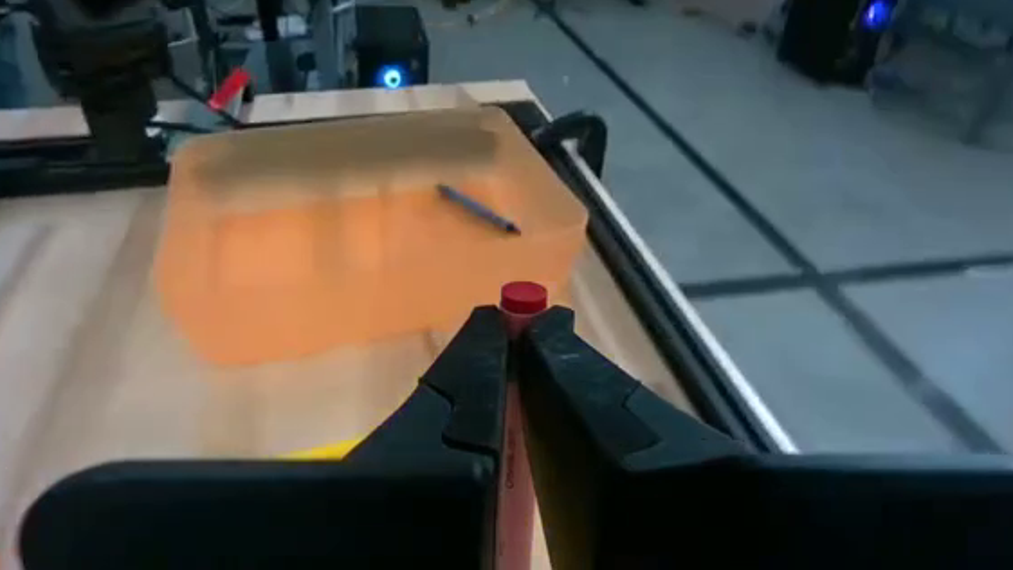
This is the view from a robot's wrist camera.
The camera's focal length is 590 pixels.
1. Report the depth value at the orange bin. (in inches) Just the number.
17.6
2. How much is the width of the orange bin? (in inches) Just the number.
10.3
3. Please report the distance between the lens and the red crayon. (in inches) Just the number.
4.1
